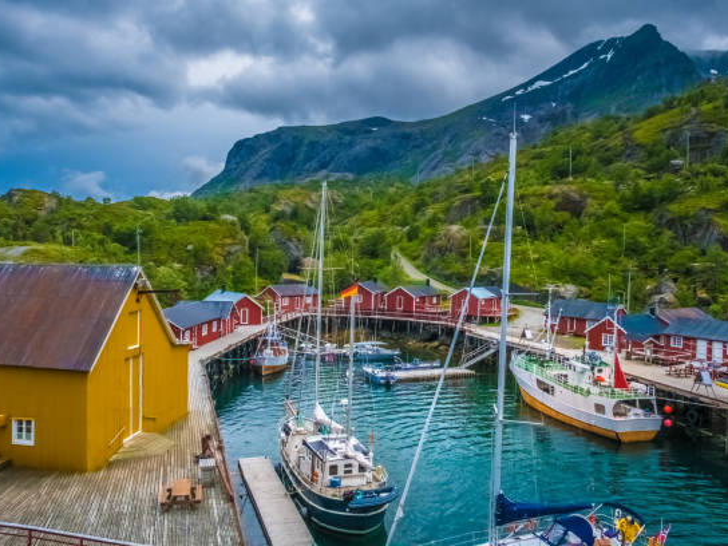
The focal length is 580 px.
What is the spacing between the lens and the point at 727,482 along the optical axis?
26.6 metres

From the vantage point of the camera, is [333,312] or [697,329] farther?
[333,312]

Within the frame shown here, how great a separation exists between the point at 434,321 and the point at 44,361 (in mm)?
53659

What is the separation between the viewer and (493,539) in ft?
50.8

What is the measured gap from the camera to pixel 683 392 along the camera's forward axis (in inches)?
1334

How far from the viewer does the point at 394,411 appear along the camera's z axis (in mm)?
37147

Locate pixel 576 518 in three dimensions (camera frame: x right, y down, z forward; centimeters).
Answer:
(567, 658, 1561)

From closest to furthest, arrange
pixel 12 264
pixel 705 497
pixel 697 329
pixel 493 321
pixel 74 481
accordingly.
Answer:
1. pixel 74 481
2. pixel 12 264
3. pixel 705 497
4. pixel 697 329
5. pixel 493 321

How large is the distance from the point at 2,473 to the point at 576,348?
45.0 m

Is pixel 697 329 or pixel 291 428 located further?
pixel 697 329

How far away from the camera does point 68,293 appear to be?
727 inches

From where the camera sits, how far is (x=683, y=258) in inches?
2914

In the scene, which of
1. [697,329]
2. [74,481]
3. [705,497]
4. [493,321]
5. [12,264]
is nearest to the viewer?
[74,481]

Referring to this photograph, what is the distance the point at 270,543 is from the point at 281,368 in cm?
3167

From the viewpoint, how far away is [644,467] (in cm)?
2820

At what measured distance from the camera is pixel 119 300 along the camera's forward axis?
18.0 metres

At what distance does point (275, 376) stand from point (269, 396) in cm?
662

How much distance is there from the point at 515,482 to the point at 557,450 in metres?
5.61

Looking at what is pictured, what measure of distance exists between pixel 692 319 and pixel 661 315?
337 cm

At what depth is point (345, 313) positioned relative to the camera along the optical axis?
74.7 meters

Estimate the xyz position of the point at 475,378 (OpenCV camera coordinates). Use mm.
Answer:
(9420, 8881, 49044)

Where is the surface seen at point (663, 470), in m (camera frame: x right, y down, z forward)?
(14.25, 9.42, 27.90)
